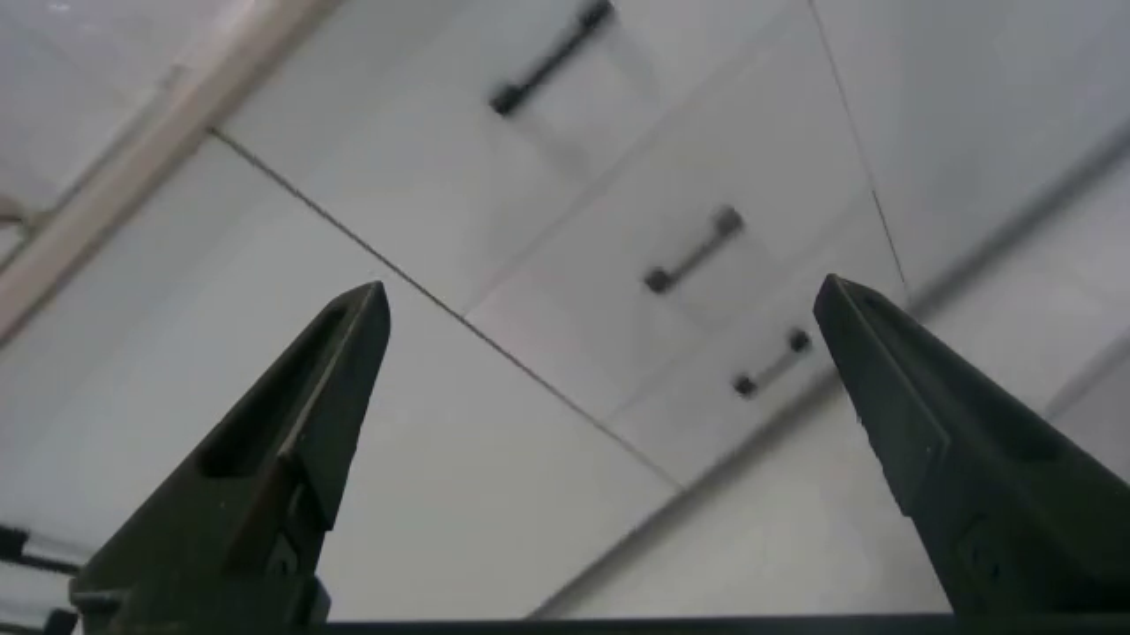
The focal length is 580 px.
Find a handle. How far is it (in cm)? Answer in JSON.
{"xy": [661, 279], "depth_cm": 52.6}
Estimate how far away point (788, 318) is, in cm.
63.8
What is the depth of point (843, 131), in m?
0.527
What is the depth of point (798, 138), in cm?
51.2
